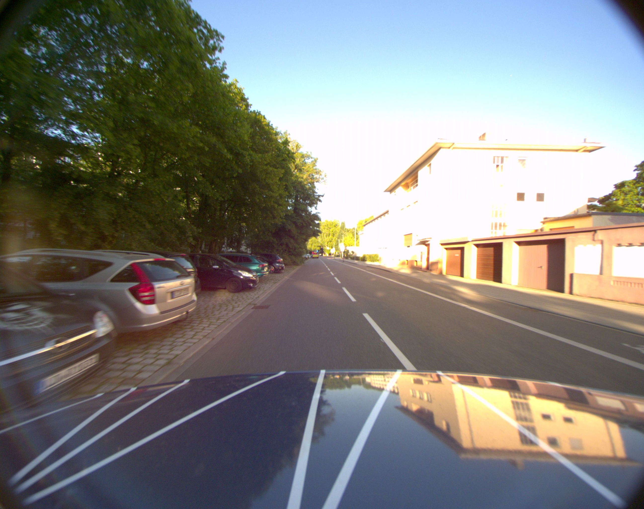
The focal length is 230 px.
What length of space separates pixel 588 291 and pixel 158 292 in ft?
43.6

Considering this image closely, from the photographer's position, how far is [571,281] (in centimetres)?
890

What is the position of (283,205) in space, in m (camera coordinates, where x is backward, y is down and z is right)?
(-16.11, -3.64, -2.87)

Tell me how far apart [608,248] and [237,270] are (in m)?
13.4

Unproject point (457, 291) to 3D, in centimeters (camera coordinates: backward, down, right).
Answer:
(-1138, 174, 674)

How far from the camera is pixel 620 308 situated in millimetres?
7392

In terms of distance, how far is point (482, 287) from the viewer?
12.6m

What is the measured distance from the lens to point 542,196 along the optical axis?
1857 centimetres

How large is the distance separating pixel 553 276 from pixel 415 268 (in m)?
12.8

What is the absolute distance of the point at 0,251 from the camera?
517 cm

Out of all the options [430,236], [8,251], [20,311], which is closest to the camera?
[20,311]

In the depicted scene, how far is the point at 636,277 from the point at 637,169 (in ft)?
165

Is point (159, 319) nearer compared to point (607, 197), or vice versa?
point (159, 319)

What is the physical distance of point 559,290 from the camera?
963cm

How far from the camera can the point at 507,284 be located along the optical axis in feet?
39.1

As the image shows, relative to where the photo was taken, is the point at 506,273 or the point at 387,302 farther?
the point at 506,273

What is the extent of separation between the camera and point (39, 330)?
223 centimetres

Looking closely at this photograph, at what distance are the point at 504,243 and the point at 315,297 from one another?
10873mm

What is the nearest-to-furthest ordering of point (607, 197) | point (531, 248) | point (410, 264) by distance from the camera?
point (531, 248), point (410, 264), point (607, 197)

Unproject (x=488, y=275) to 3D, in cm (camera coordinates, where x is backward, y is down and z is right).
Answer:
(-1372, 109, 1002)

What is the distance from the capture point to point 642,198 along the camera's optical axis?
3433 centimetres

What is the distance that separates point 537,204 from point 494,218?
12.0 feet

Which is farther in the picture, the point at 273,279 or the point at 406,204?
the point at 406,204
